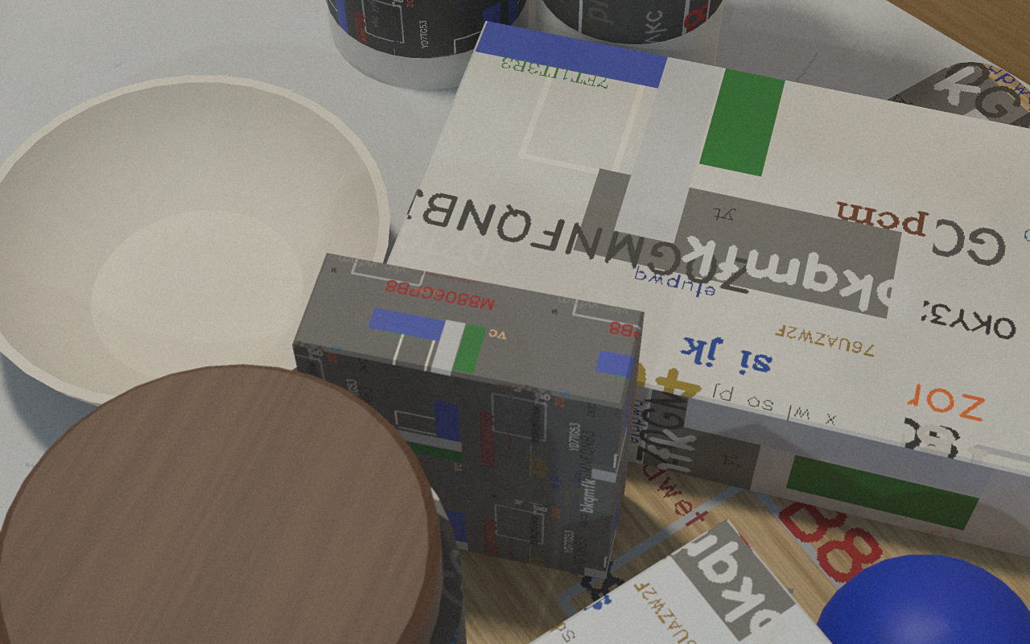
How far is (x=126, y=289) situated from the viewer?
1.545ft

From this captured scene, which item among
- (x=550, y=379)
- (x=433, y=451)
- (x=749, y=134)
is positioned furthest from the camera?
(x=749, y=134)

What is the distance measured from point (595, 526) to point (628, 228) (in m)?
0.088

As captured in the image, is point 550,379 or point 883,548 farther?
point 883,548

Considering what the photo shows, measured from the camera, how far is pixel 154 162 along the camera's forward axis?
485 mm

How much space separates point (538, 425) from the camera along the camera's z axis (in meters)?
0.362

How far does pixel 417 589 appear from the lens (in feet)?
0.877

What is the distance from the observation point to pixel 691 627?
333mm

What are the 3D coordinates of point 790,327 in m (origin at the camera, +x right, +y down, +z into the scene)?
(0.073, 0.001, 0.417)

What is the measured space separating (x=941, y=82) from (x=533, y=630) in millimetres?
238

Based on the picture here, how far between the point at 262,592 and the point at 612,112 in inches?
9.14

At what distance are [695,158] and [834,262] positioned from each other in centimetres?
5.1

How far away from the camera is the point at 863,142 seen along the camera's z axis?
453 millimetres

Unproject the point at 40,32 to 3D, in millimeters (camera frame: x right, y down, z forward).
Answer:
(-162, -99, 538)

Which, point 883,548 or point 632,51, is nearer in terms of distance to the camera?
point 883,548

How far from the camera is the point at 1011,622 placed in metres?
0.356

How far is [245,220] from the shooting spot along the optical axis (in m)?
0.486

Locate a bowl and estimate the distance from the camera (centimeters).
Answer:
(176, 230), 48.4 centimeters
